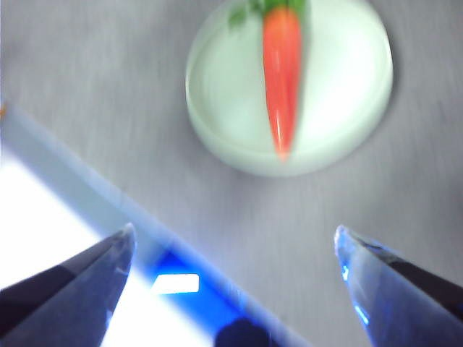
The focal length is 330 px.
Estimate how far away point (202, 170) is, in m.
0.344
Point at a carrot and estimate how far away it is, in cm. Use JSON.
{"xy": [282, 35], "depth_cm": 30.6}
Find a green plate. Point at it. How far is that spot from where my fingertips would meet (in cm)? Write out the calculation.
Where the fingertips would meet: at (236, 235), depth: about 13.4 cm
Green plate: at (346, 84), depth: about 31.7 cm
Forward = object depth - fingertip depth = 31.7 - 13.4 = 18.3 cm
Right of the fingertips: about 10.5 cm
Down from the fingertips: about -11.1 cm
Distance = sqrt(forward^2 + right^2 + down^2) = sqrt(18.3^2 + 10.5^2 + (-11.1)^2) = 23.8 cm
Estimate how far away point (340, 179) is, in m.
0.305
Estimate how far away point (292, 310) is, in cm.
9.6
